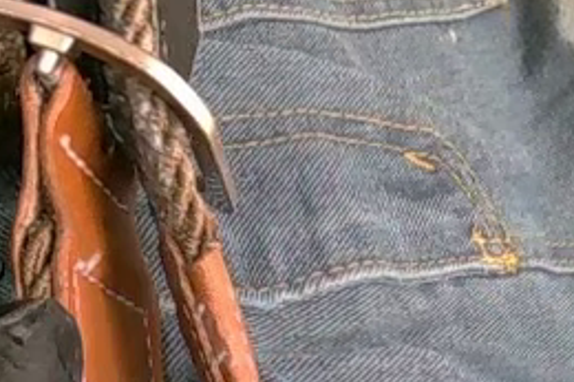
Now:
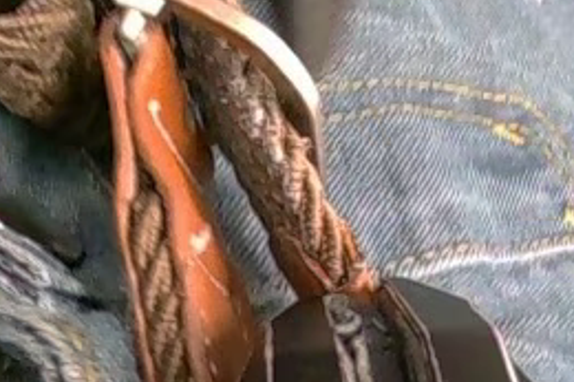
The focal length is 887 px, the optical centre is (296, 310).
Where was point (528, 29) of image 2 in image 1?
[442, 66]
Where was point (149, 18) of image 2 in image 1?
[64, 59]
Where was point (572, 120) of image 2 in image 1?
[480, 149]
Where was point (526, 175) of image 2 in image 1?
[435, 198]
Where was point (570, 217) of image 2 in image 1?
[477, 237]
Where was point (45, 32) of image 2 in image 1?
out of view
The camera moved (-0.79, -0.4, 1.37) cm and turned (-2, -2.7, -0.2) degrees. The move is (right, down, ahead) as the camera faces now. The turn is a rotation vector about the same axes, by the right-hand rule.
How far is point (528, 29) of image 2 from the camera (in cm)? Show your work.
Same point in image 1: (442, 66)
Lens distortion: small
Corrected for the turn = (442, 66) rotated by (2, 2.7, 0.2) degrees = (488, 31)
Parallax in x = 488 − 528 = -40 px
Pixels from centre = 488 − 296 = 192 px
Depth = (focal length × move right − pixels from centre × move ahead) ÷ parallax = (887 × (-0.79) − 192 × 1.37) ÷ (-40) = (-700.73 − 263.04) ÷ (-40) = -963.77 ÷ (-40) = 24.1 cm
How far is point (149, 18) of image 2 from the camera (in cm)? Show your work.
Same point in image 1: (64, 59)
Lens distortion: small
Corrected for the turn = (64, 59) rotated by (2, 2.7, 0.2) degrees = (107, 27)
Parallax in x = 107 − 149 = -42 px
Pixels from centre = 107 − 296 = -189 px
Depth = (focal length × move right − pixels from centre × move ahead) ÷ parallax = (887 × (-0.79) − (-189) × 1.37) ÷ (-42) = (-700.73 − (-258.93)) ÷ (-42) = -441.8 ÷ (-42) = 10.5 cm
